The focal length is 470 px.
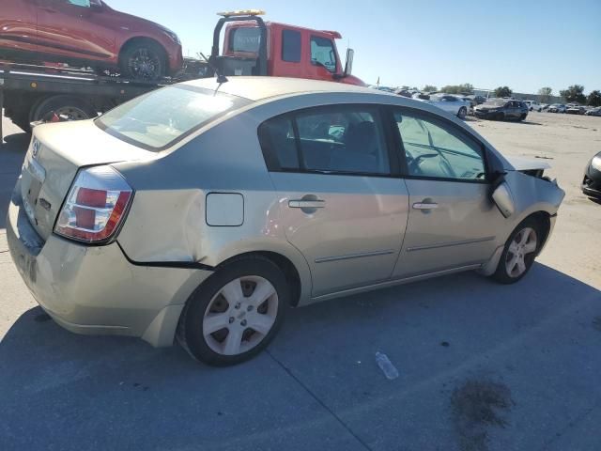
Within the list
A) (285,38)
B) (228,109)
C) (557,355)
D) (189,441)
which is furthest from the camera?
(285,38)

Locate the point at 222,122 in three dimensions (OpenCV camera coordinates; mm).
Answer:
(-418, -548, 2480)

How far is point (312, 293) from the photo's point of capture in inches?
116

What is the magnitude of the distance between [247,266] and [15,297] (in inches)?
69.8

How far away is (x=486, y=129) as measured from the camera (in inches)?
885

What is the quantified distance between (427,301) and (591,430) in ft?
4.86

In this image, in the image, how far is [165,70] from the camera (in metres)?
9.09

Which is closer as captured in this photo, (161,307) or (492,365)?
(161,307)

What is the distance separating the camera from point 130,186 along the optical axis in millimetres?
2150

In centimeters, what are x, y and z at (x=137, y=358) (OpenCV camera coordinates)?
(-94, 77, 269)

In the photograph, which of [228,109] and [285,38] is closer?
[228,109]

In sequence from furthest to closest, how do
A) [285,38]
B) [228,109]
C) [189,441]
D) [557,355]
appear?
[285,38] → [557,355] → [228,109] → [189,441]

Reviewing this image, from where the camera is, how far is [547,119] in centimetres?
3872

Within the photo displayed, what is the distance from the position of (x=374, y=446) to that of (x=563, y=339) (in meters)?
1.97

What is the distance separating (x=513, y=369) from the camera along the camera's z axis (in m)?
2.96

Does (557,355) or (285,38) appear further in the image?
(285,38)

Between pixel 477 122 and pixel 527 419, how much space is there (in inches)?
1076

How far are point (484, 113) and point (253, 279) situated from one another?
3256 cm

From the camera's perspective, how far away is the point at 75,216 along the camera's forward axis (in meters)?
2.18

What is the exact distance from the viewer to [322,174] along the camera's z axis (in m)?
2.75

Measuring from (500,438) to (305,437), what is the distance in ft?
3.28

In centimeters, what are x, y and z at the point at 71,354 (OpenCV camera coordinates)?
(-130, 74, 266)

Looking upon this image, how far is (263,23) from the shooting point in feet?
28.9
